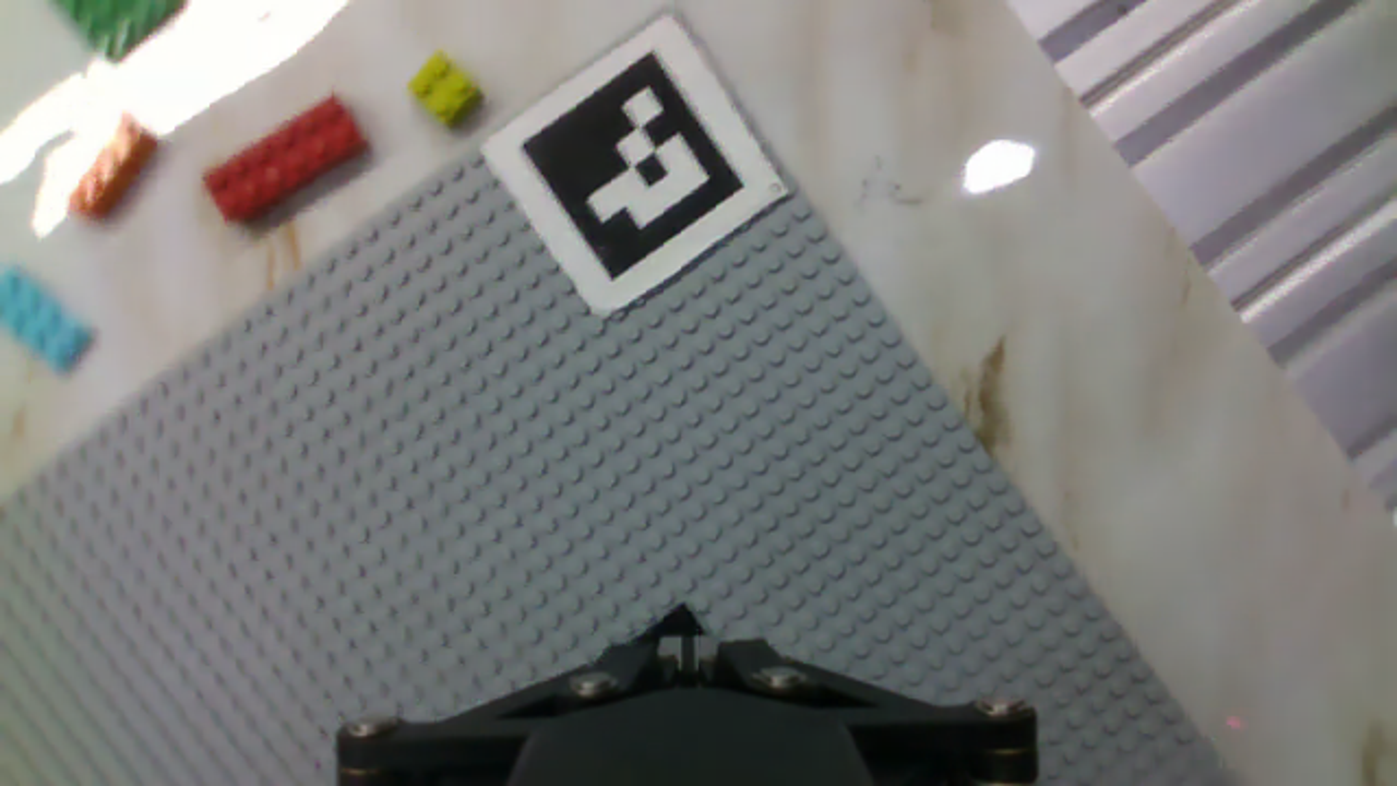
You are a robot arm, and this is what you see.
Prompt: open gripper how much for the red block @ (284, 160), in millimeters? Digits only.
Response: 19

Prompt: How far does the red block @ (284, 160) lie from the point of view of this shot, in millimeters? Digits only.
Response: 302

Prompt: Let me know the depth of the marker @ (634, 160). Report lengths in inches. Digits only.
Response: 11.9

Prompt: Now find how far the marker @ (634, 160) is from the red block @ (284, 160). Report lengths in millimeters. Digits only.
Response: 106

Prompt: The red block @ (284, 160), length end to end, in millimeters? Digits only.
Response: 51

